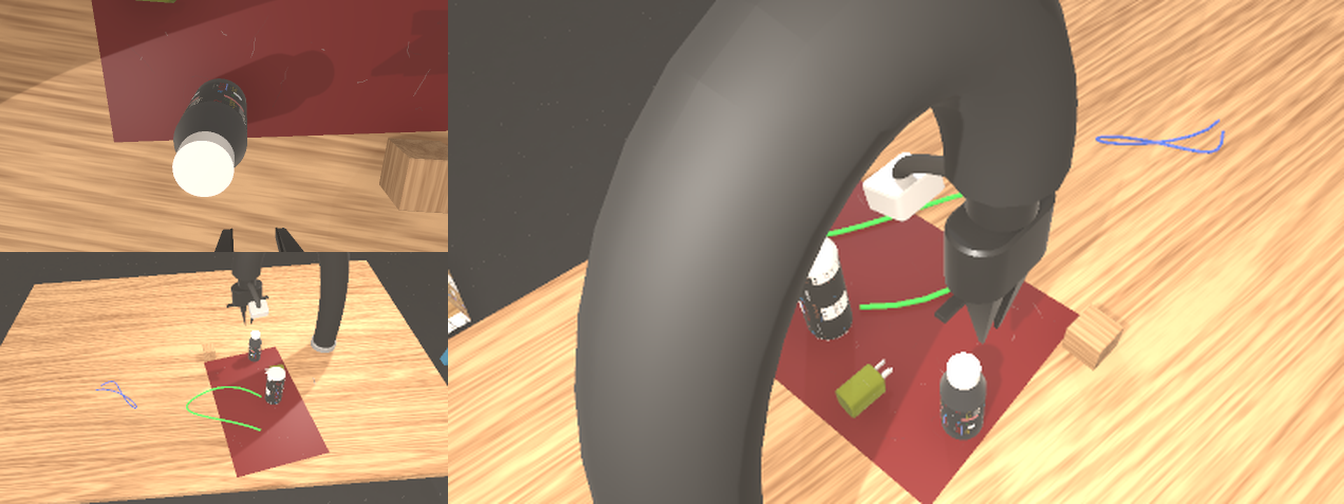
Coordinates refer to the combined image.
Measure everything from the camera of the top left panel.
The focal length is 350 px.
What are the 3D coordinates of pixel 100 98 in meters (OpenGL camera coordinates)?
(-0.100, 0.023, -0.286)

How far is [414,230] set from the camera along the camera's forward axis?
30.9cm

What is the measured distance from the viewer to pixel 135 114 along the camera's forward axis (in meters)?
0.29

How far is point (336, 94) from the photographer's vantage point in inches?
10.78

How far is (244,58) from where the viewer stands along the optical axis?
269mm

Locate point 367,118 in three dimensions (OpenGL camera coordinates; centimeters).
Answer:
(11.5, 0.7, -27.9)

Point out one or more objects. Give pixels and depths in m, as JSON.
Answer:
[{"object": "cube", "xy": [423, 176], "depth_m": 0.247}, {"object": "bottle", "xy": [211, 139], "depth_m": 0.168}]

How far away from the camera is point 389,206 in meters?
0.30

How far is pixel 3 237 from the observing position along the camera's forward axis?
337 millimetres

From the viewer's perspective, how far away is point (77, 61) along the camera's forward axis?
0.28 metres

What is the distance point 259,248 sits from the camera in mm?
324

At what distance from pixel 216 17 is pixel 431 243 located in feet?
0.90
